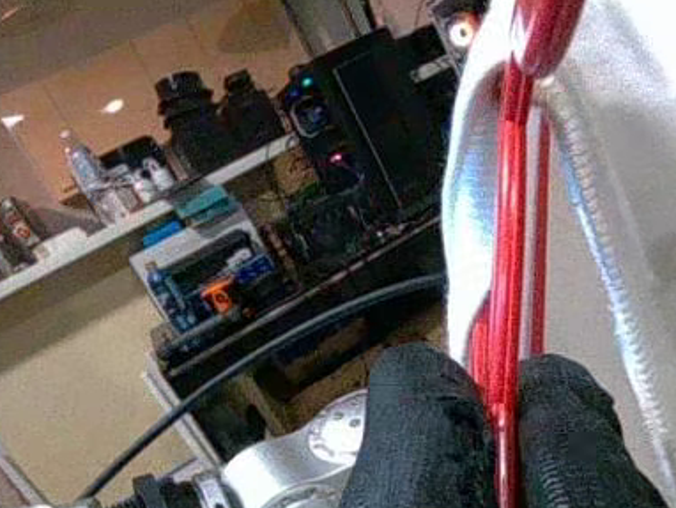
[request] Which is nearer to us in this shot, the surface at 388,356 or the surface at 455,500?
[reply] The surface at 455,500.
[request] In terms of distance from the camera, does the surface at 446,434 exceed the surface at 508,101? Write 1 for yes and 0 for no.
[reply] 0
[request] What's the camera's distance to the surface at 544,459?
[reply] 2.7 inches.
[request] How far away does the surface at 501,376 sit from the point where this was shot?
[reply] 3.3 inches.
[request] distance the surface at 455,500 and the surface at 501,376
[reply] 1.0 inches.
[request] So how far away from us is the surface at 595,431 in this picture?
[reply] 2.8 inches.
